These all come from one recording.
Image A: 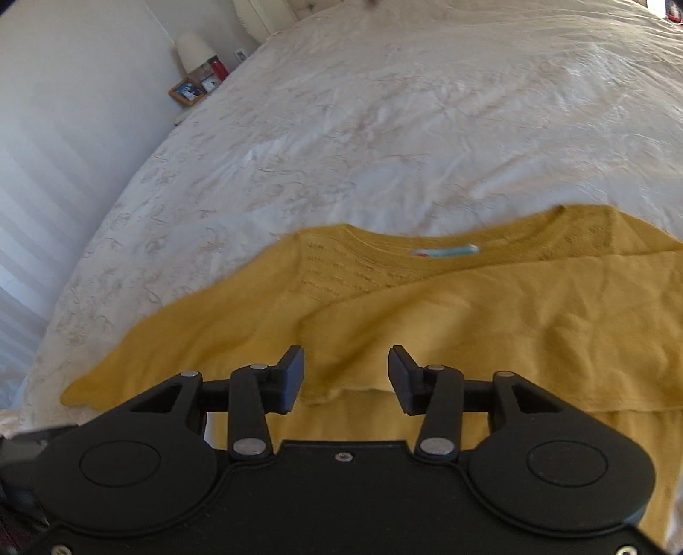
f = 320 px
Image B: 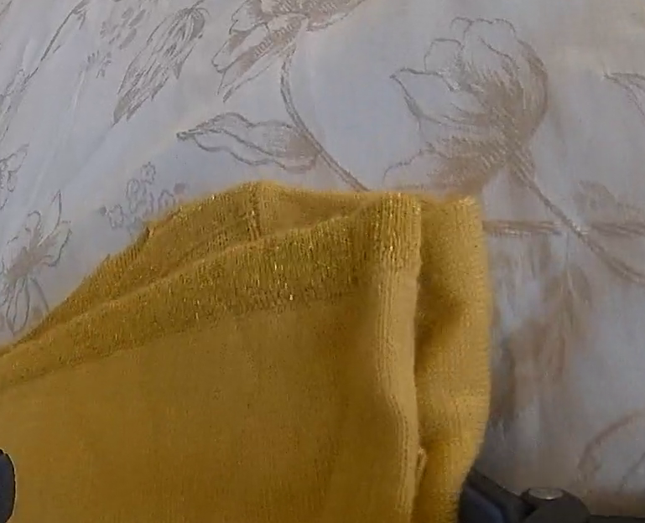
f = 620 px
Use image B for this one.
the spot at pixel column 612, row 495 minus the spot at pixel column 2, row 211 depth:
-20.6 centimeters
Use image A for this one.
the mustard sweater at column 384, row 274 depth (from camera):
27.1 centimeters
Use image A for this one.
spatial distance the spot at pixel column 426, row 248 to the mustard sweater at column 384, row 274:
4.3 centimeters
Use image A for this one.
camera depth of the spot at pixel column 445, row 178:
30.0 centimeters
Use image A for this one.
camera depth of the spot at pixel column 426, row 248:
26.7 centimeters
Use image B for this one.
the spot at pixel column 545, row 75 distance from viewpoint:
12.7 centimeters
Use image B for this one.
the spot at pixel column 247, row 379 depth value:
14.3 centimeters
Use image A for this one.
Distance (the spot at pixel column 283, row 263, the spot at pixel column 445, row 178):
18.7 centimeters
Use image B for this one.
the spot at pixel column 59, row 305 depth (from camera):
21.1 centimeters
